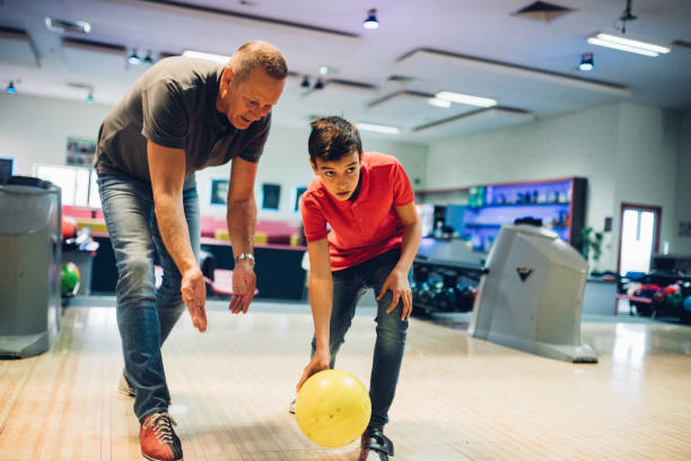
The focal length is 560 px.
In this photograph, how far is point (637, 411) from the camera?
2533 mm

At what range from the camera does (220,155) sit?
1996 millimetres

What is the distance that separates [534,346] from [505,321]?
1.18 ft

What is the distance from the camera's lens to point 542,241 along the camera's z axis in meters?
4.09

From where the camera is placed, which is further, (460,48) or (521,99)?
(521,99)

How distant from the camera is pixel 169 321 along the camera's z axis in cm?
213

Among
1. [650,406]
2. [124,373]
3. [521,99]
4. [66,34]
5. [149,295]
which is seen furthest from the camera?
[521,99]

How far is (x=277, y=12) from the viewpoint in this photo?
6.64m

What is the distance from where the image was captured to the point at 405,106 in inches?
410

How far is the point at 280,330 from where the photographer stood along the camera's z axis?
13.5 feet

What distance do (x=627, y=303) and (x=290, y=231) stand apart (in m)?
7.21

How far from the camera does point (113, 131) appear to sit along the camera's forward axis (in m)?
1.87

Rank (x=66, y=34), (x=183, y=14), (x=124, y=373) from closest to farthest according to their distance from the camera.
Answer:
(x=124, y=373)
(x=183, y=14)
(x=66, y=34)

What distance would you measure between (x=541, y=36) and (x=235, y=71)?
19.8ft

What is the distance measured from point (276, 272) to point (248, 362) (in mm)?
4505

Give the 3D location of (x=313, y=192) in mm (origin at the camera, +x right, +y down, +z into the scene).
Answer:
(-107, -126, 1866)

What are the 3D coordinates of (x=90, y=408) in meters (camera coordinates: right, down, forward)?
(-0.93, 0.65, 2.05)

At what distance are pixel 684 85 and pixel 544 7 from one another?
3.68 metres

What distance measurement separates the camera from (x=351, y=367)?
3045 millimetres

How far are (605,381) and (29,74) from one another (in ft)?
34.4

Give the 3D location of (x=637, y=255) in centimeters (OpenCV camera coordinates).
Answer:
(508, 44, 974)

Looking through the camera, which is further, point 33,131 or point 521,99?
point 33,131

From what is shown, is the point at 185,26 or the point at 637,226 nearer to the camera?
the point at 185,26
